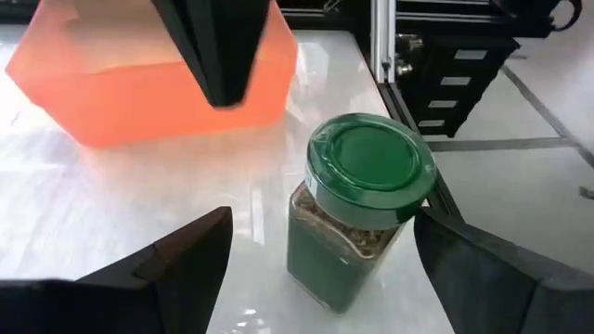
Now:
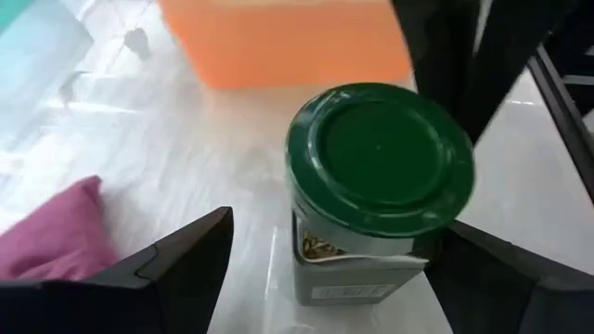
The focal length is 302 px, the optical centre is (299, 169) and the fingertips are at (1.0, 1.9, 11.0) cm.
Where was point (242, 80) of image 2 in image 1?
[121, 136]
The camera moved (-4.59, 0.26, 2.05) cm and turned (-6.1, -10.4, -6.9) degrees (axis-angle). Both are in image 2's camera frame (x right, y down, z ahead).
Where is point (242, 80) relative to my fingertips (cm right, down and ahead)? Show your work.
Match in image 1: (121, 136)
Lens distortion: small
Without the rotation = (121, 136) rotated by (6.1, 10.4, 6.9) degrees = (192, 90)
Shift in x = 192 - 242 = -50 px
Pixels from centre = 192 - 299 = -107 px
Depth = (focal length * move right - pixels from centre * move ahead) / shift = (302 * (-4.59) - (-107) * 2.05) / (-50) = (-1386.18 - (-219.35)) / (-50) = -1166.83 / (-50) = 23.3 cm
Right of the camera = (x - centre x) * depth / focal length = (242 - 299) * 23.3 / 302 = -4.4 cm
Down from the camera = (y - centre y) * depth / focal length = (80 - 169) * 23.3 / 302 = -6.9 cm
From the fingertips = (right, down, depth) - fingertips = (-4.4, -6.9, 23.3) - (1.0, 1.9, 11.0) = (-5.4, -8.8, 12.3) cm
Between the fingers? no
